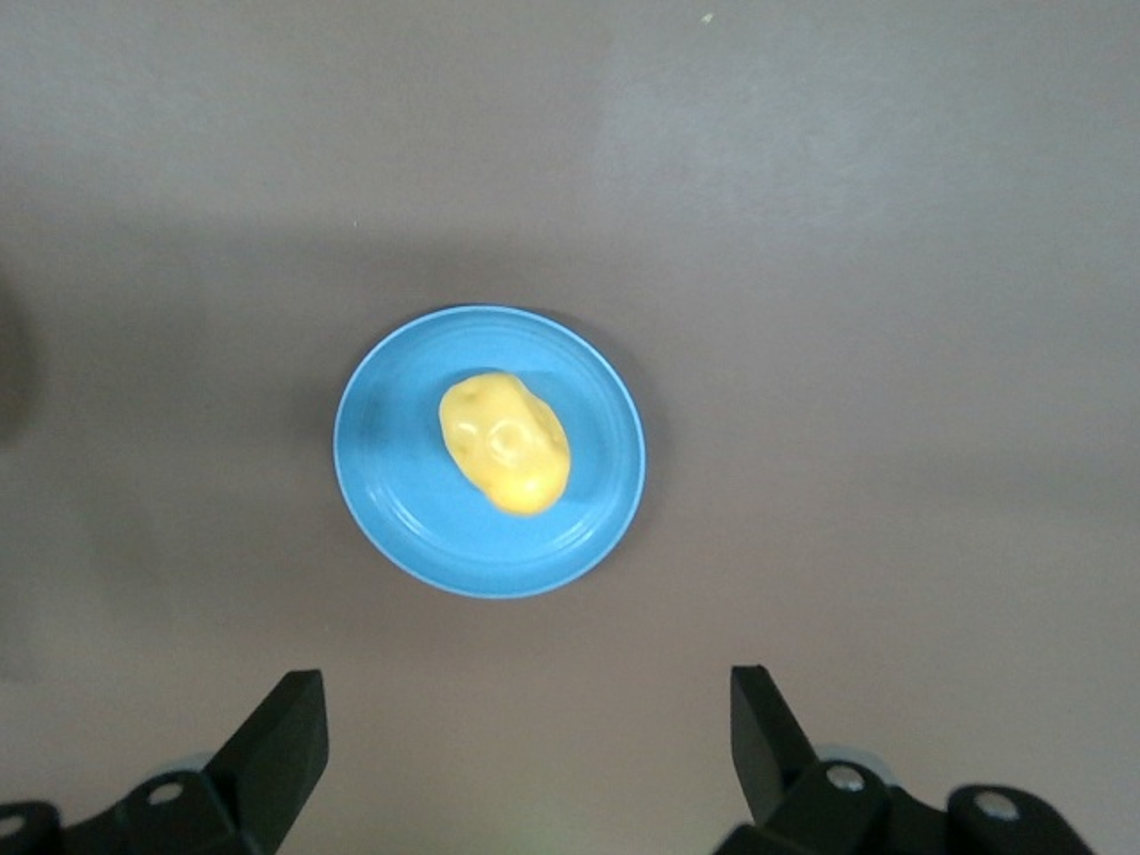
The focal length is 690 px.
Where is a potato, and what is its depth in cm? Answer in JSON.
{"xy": [503, 444], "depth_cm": 40.2}
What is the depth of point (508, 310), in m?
0.41
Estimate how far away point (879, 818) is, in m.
0.10
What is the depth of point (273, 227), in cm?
41.5
